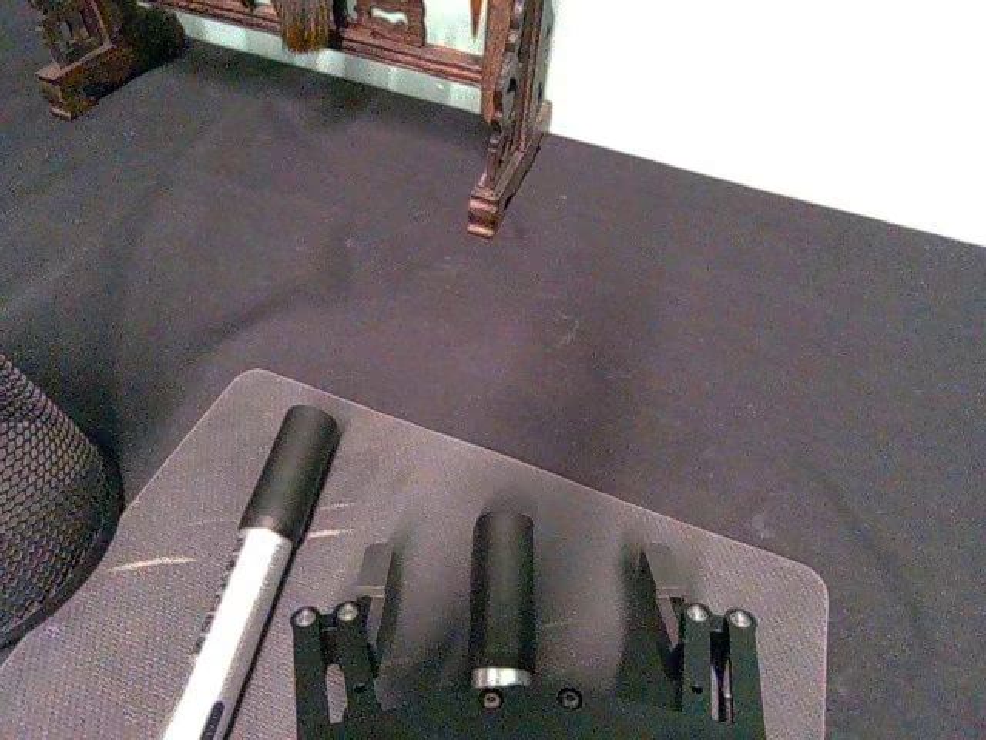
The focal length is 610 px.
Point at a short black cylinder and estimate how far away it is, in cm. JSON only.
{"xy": [501, 602], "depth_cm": 17.3}
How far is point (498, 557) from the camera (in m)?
0.182
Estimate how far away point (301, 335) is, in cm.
25.6
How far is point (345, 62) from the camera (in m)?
0.375
